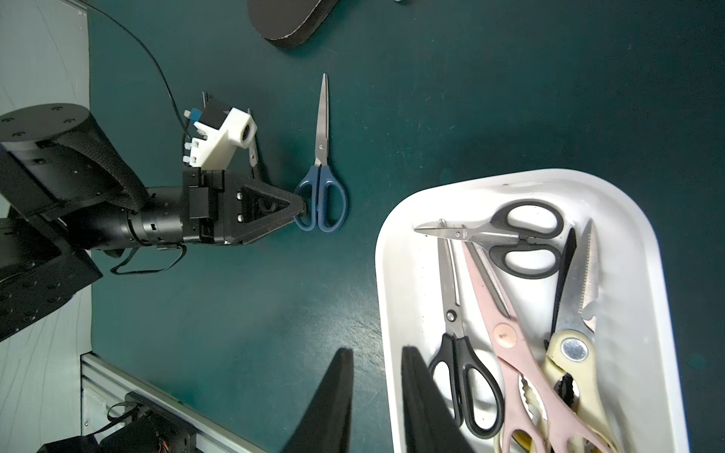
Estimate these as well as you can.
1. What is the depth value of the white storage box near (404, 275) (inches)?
9.2 in
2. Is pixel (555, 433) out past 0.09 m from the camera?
Yep
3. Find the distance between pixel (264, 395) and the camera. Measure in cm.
33.3 cm
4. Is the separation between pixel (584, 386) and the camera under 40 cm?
Yep
